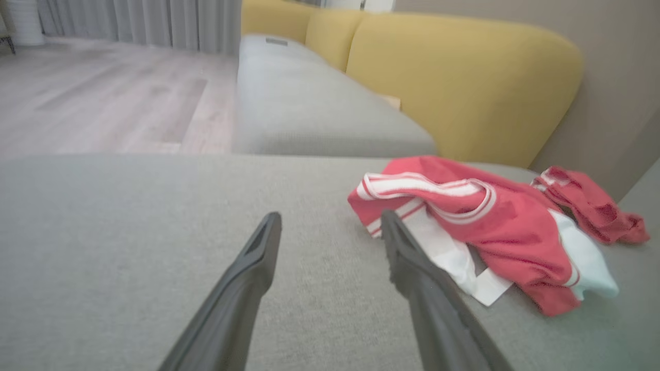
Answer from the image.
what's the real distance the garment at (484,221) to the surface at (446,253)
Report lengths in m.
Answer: 0.06 metres
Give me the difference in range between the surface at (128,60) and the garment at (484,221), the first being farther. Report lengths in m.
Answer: 1.91 metres
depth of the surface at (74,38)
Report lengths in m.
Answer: 2.57 metres
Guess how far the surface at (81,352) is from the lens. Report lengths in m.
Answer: 0.15 metres
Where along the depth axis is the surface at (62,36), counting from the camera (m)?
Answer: 2.56 metres
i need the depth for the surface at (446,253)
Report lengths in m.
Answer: 0.25 metres
